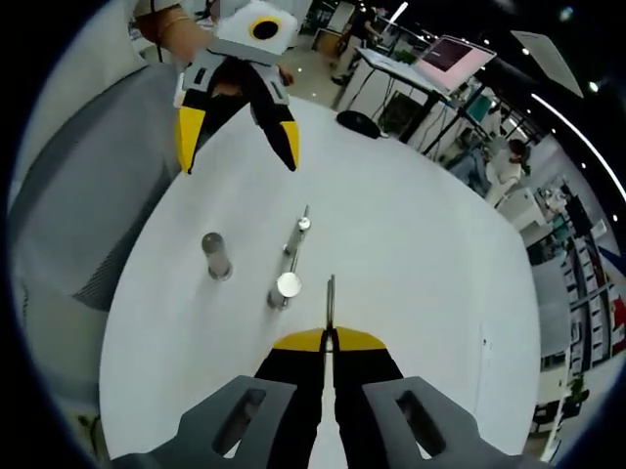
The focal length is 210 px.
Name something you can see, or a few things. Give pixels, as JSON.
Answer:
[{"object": "cotter pin", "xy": [331, 299]}]

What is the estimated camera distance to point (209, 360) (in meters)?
0.153

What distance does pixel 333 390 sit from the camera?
0.176m

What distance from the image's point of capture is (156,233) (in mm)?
186

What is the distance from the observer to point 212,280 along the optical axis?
191mm

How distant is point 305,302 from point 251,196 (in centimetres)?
14.9

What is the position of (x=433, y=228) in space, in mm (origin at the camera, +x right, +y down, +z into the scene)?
(213, -19, 360)

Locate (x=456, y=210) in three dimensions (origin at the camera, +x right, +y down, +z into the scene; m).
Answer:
(0.329, -0.069, 0.436)

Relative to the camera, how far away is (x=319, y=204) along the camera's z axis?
287mm

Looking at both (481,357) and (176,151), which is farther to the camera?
(481,357)

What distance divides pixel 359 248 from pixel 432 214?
0.700 feet

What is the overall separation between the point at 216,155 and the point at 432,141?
6.707 feet

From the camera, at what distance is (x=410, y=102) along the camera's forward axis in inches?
71.10

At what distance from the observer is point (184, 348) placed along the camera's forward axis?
0.484 feet

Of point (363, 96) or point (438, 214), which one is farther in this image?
point (363, 96)

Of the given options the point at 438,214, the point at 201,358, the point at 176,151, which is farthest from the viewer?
the point at 438,214

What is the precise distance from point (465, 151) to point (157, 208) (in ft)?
7.157

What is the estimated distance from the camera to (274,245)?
0.771 feet
